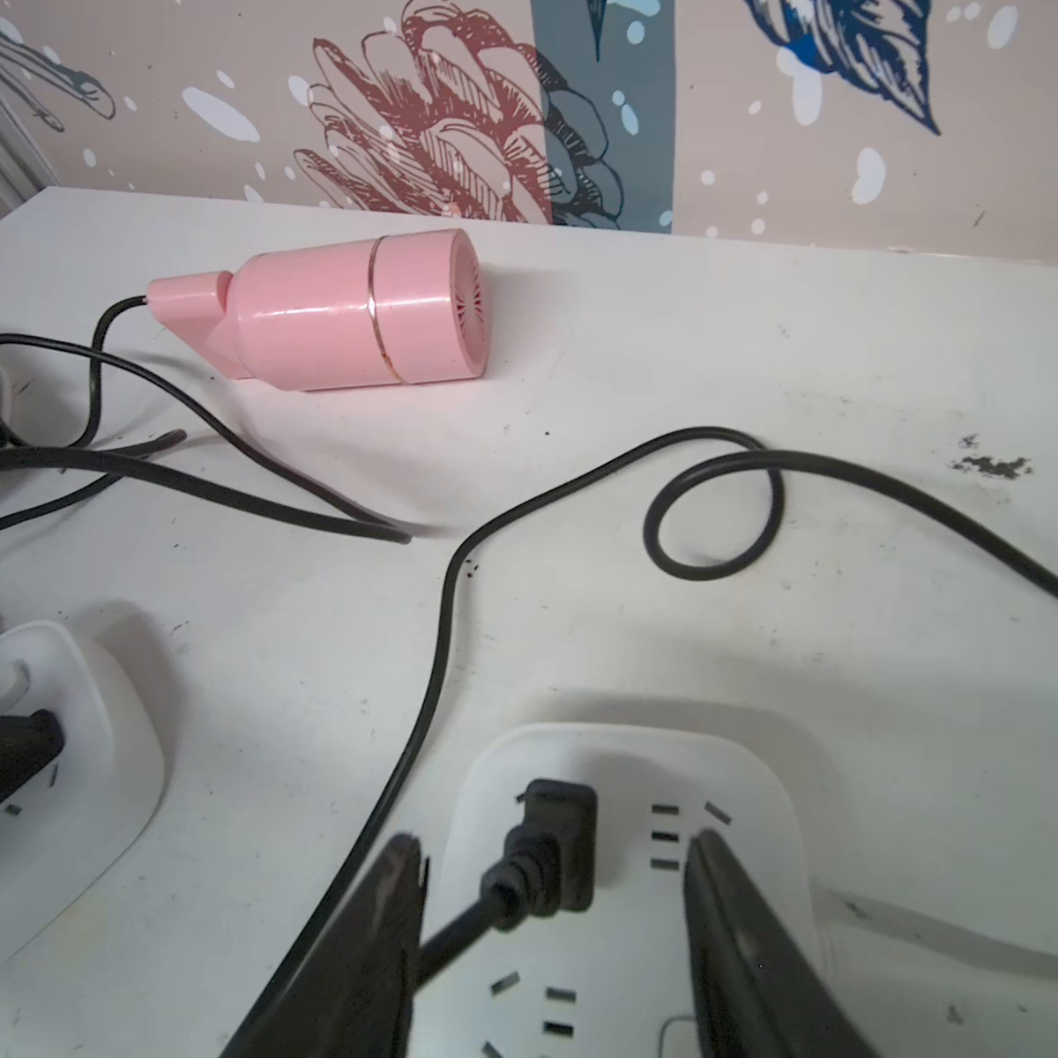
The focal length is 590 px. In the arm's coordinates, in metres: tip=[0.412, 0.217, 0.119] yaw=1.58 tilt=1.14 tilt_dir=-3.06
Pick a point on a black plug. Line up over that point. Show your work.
Black plug: pixel (555, 844)
Spot straight below the gripper: (598, 926)
Error right in the image ≈ -0.006 m
Error up in the image ≈ 0.011 m
Image right, in the arm's axes = (cos(yaw), sin(yaw)) = (cos(1.58), sin(1.58)) = (-0.009, 1.000)
Image up, in the arm's axes = (-sin(yaw), cos(yaw)) = (-1.000, -0.009)
Move = error right · image right + error up · image up = -0.006 · (-0.009, 1.000) + 0.011 · (-1.000, -0.009) = (-0.011, -0.006) m
Target = tip + move = (0.412, 0.217) + (-0.011, -0.006) = (0.401, 0.211) m
Length of the move = √((-0.011)² + (-0.006)²) = 0.013 m
Already lined up (within 0.02 m)? 0.013 < 0.02, so yes
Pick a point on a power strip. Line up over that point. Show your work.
Power strip: pixel (745, 789)
Spot straight below the gripper: (598, 926)
Error right in the image ≈ 0.042 m
Error up in the image ≈ 0.030 m
Image right, in the arm's axes = (cos(yaw), sin(yaw)) = (cos(1.58), sin(1.58)) = (-0.009, 1.000)
Image up, in the arm's axes = (-sin(yaw), cos(yaw)) = (-1.000, -0.009)
Move = error right · image right + error up · image up = 0.042 · (-0.009, 1.000) + 0.030 · (-1.000, -0.009) = (-0.030, 0.042) m
Target = tip + move = (0.412, 0.217) + (-0.030, 0.042) = (0.382, 0.259) m
Length of the move = √((-0.030)² + 0.042²) = 0.052 m
Already lined up (within 0.02 m)? 0.052 ≥ 0.02, so no
